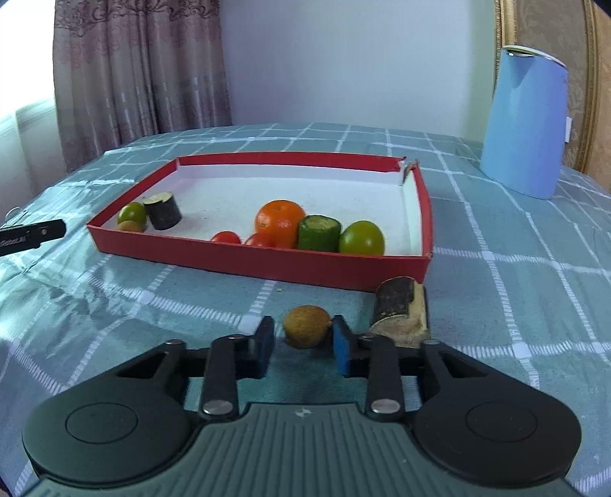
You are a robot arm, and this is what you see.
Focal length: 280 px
Of the two, the surface at column 316, row 106 and the surface at column 91, row 276, which is closest to the camera?
The surface at column 91, row 276.

Of the two, the surface at column 130, row 256 and the surface at column 260, row 117, which is closest to the camera?
The surface at column 130, row 256.

Of the two, the surface at column 128, row 174 and the surface at column 196, row 342, which is closest to the camera?
The surface at column 196, row 342.

What distance is the surface at column 75, row 161 from the camera at?
0.75 m.

